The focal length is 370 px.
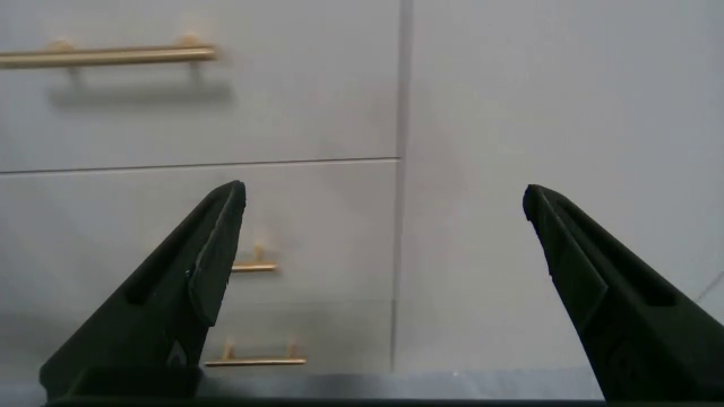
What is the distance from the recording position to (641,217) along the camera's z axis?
0.438 metres

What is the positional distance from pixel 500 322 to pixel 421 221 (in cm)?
28.8

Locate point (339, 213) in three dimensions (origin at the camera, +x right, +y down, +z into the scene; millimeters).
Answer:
(-24, 12, 426)

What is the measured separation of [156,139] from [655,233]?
58.1cm

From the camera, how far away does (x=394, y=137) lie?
0.357m

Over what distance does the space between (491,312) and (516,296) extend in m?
0.051

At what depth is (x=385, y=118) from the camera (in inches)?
13.51

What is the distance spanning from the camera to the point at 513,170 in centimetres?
38.7

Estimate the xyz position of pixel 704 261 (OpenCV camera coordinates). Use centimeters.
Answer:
(46.8, 8.0, 50.0)

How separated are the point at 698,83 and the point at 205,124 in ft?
1.454

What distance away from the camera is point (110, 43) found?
288 millimetres

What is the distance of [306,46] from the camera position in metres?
0.295

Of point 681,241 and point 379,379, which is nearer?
point 681,241

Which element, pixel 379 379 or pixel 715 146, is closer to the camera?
pixel 715 146

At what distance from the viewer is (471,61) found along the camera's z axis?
0.307m

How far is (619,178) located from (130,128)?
496 millimetres

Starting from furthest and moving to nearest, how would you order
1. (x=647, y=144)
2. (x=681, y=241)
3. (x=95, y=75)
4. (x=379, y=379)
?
1. (x=379, y=379)
2. (x=681, y=241)
3. (x=647, y=144)
4. (x=95, y=75)

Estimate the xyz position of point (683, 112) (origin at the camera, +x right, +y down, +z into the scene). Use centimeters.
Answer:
(30.1, -8.4, 34.1)

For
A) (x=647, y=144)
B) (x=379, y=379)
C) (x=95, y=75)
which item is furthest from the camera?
(x=379, y=379)

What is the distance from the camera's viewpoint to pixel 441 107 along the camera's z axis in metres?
0.337

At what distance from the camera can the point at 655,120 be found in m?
0.347

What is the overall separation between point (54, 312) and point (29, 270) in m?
0.115

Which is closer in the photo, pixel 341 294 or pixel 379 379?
pixel 341 294
